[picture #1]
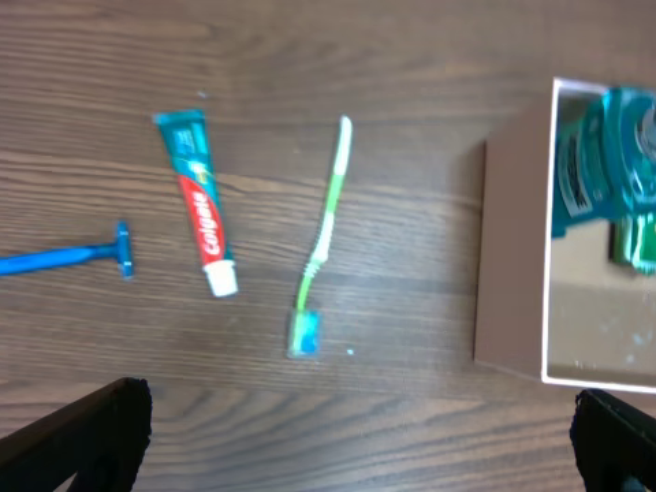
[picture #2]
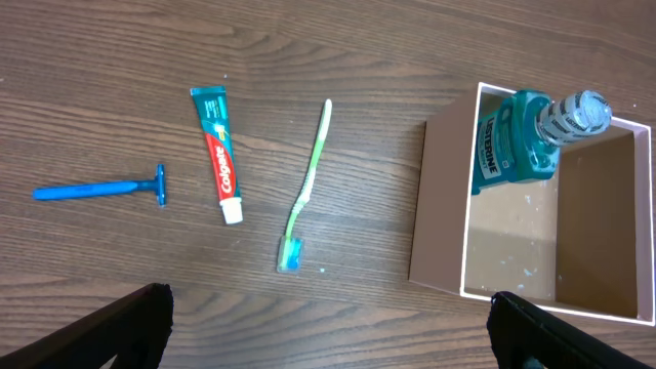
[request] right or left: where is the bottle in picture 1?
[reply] Right.
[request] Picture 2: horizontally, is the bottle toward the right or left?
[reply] Right.
